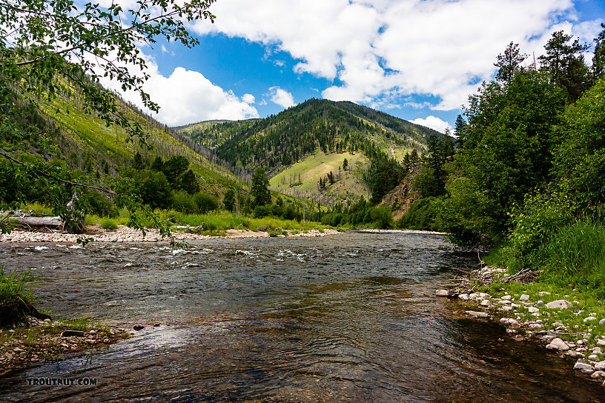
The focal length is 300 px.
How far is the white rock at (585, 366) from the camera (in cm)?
557.0
